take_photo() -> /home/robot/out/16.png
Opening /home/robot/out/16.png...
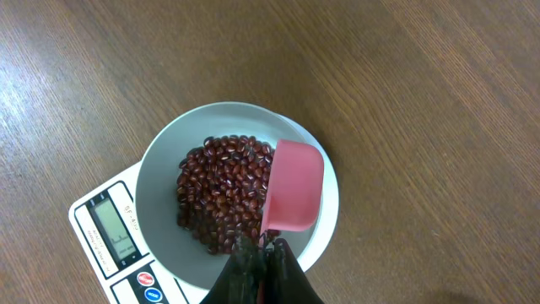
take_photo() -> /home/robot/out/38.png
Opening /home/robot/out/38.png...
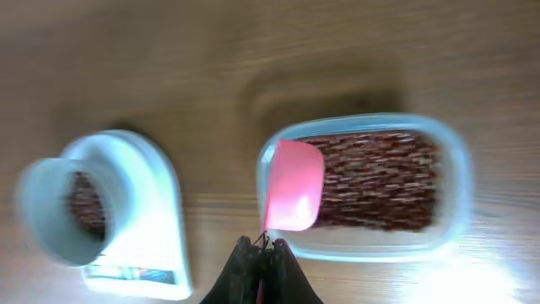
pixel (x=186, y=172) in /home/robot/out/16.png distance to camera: 21.2 cm
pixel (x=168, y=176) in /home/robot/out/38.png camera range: 32.3 cm
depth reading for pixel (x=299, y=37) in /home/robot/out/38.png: 28.4 cm
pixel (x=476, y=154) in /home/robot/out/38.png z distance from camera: 25.9 cm
